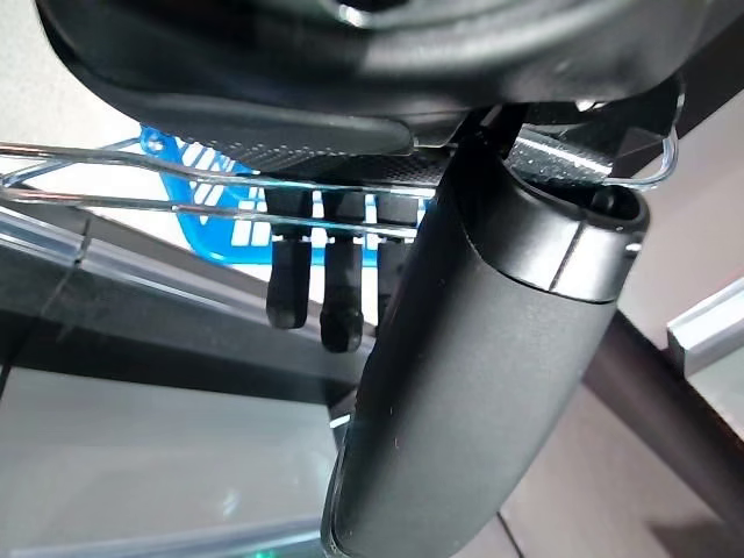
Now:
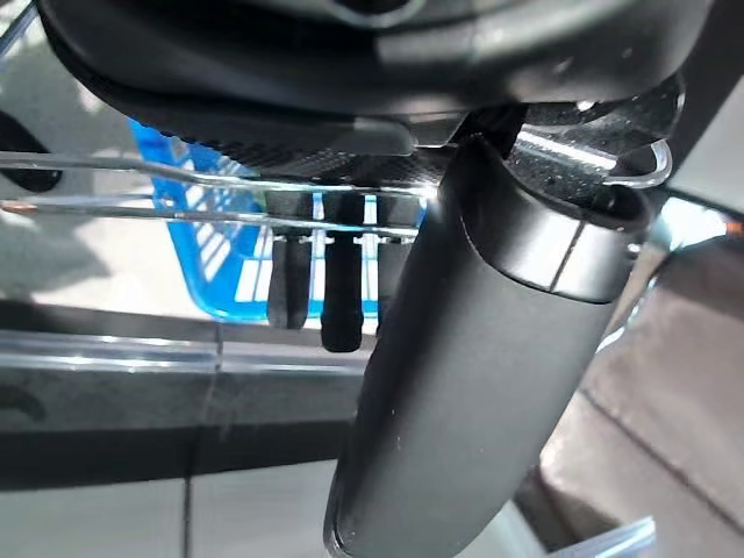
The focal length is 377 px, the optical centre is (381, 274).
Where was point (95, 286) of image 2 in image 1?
out of view
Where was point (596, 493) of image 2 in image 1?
hidden
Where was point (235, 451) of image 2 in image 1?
[72, 354]
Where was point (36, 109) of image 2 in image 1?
out of view
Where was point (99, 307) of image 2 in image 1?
out of view
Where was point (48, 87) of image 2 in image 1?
out of view
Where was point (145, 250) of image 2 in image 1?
[25, 106]
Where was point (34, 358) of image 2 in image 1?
out of view
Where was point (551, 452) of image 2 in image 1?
hidden
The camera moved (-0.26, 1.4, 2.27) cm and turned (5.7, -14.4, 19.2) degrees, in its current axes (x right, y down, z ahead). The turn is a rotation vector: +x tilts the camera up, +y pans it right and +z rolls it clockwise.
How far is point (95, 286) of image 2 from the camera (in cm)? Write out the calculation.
Match in image 1: out of view, so can't triangulate
Depth by eye: about 60.6 cm
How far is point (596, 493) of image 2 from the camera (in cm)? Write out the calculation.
Match in image 1: hidden, so can't triangulate
Depth by eye: about 101.6 cm
